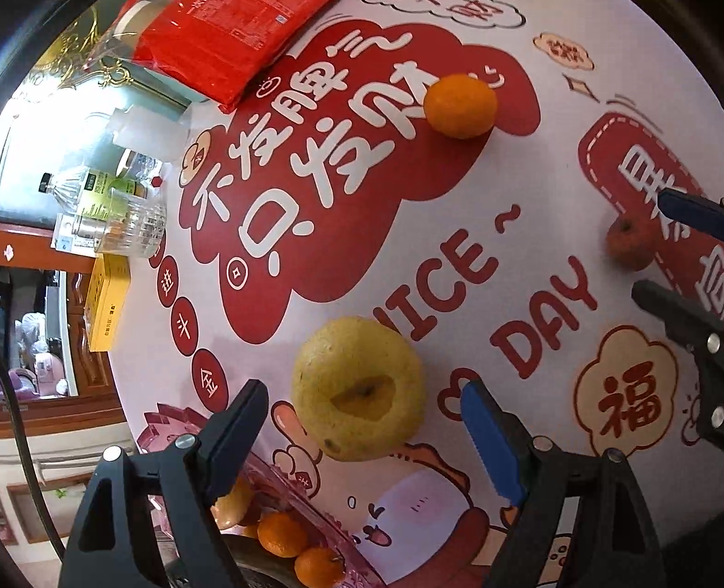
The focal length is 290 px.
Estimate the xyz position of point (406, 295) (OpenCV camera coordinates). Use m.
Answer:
(0.026, 0.001, 0.164)

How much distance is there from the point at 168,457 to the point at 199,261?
231 mm

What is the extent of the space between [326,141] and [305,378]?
0.17m

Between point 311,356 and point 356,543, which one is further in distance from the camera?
point 356,543

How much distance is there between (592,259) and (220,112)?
0.40 meters

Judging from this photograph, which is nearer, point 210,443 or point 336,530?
point 210,443

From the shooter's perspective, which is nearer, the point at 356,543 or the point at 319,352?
the point at 319,352

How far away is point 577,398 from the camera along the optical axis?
0.12 meters

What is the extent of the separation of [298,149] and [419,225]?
12.4 cm

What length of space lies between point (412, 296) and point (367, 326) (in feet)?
0.15

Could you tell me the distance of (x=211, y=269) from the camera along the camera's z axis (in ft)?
0.78

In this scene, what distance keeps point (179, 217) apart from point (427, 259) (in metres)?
0.28

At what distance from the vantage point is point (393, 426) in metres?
0.12

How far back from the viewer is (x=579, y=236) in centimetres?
12.5

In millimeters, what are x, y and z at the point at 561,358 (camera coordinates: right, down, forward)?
(109, 34, 125)

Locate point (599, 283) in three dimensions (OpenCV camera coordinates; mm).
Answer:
(133, -8, 119)

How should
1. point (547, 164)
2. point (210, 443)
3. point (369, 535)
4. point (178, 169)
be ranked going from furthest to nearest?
point (178, 169), point (369, 535), point (547, 164), point (210, 443)

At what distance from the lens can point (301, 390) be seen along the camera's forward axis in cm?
12.0

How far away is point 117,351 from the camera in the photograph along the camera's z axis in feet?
1.15

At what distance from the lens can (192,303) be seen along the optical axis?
248 millimetres

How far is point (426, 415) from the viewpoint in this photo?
15.3cm

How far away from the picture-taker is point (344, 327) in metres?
0.12

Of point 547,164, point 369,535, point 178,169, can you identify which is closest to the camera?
point 547,164
